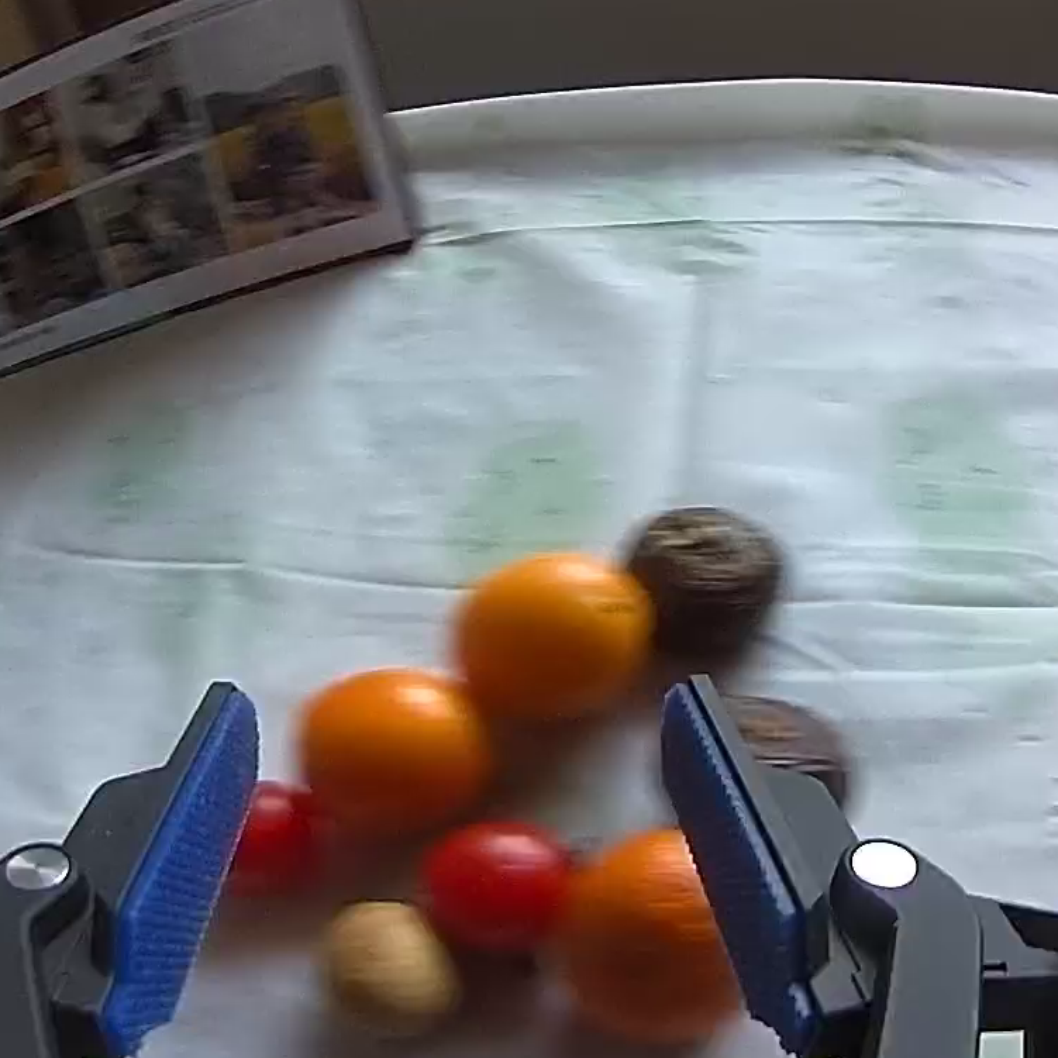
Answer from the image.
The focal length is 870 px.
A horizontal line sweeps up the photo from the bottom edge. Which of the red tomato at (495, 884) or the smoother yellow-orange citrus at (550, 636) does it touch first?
the red tomato

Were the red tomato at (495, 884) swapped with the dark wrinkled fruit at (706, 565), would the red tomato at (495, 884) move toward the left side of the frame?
no

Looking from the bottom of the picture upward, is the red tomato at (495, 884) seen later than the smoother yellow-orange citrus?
no

